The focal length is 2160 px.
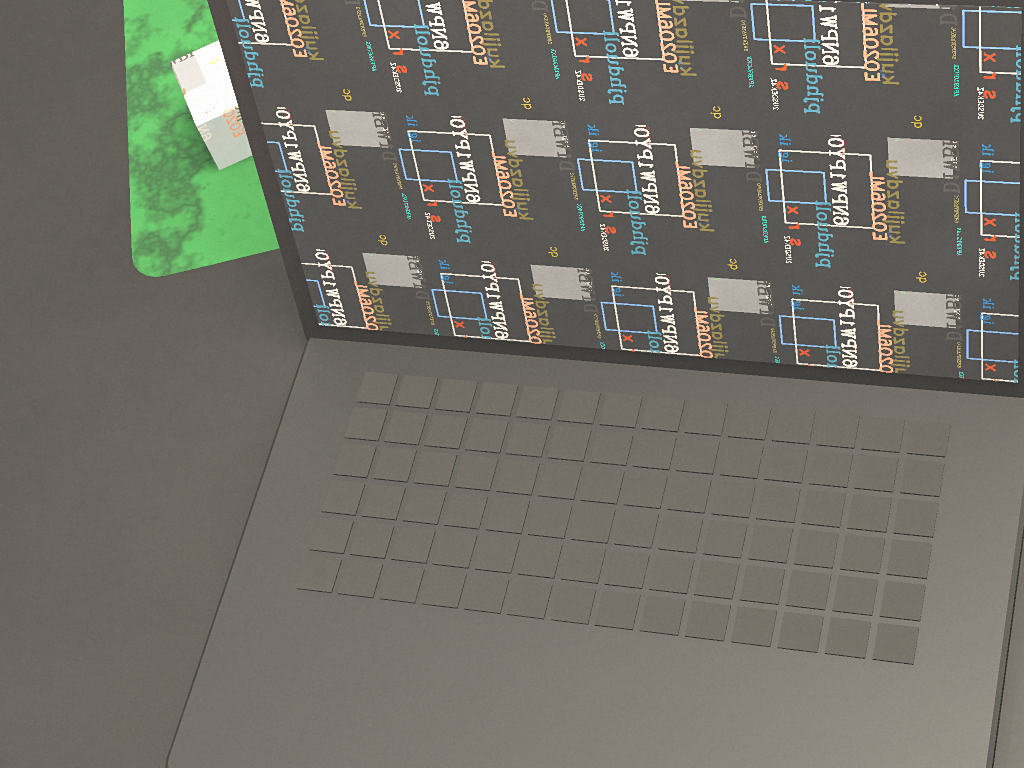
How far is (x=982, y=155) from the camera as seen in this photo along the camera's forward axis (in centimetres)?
82.1

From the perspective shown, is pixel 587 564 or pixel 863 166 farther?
pixel 587 564

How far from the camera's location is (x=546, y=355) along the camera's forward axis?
96.4 cm

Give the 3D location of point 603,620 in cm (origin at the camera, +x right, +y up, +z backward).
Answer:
(3.8, -9.7, -88.7)

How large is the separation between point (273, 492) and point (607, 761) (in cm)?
20.4

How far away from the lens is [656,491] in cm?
91.5

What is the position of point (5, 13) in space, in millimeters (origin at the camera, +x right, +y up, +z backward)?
(-277, 203, -1182)

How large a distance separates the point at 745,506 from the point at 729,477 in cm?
1.7

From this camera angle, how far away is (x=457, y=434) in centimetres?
95.2

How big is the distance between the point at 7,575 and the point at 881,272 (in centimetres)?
41.4

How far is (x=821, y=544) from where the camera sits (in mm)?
884

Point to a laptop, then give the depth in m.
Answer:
(631, 386), 0.947 m

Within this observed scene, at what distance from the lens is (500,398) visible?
95.8 cm

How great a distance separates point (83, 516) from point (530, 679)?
0.779 feet

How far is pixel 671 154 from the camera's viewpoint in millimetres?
864

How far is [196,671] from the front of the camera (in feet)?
3.01

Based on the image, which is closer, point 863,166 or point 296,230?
point 863,166

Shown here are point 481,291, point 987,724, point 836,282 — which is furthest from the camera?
point 481,291
